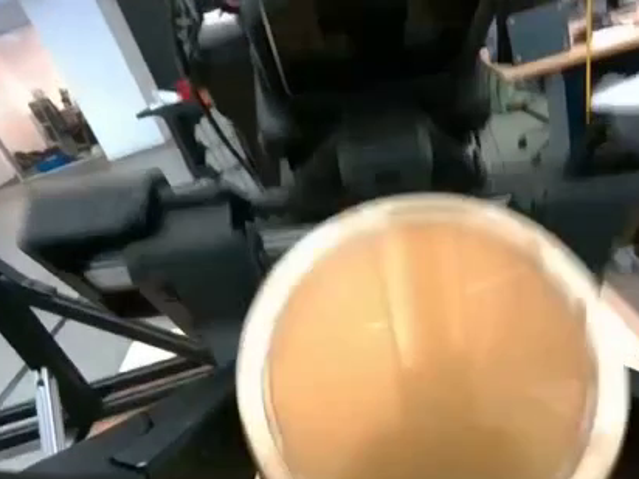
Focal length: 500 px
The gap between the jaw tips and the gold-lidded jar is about 2.3 cm.
